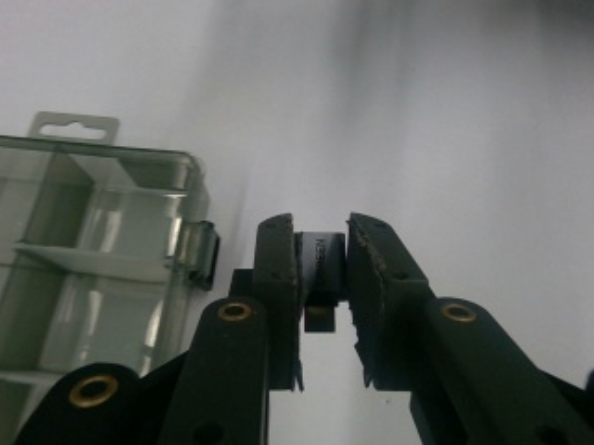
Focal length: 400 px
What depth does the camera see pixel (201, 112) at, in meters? Its depth is about 0.232 m.
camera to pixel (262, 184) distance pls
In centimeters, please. 21.7 cm, roughly.
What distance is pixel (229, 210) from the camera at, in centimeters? I'd estimate 21.1 cm.
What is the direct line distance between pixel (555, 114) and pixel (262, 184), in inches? Somewhere around 6.9 in.
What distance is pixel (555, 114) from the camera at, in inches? I'd estimate 9.3 in.
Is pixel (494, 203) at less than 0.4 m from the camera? Yes.
